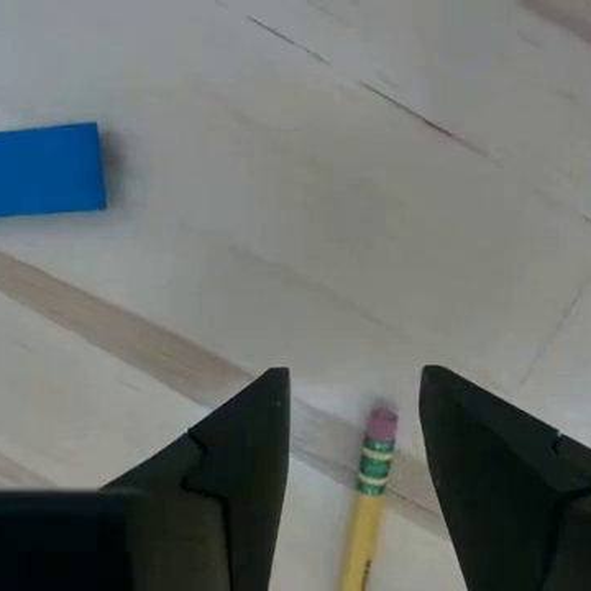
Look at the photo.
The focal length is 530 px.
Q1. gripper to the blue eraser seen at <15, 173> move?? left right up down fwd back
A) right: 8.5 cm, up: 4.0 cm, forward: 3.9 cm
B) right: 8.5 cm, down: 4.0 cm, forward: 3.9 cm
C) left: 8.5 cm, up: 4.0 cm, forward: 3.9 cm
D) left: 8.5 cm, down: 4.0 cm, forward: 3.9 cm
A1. C) left: 8.5 cm, up: 4.0 cm, forward: 3.9 cm

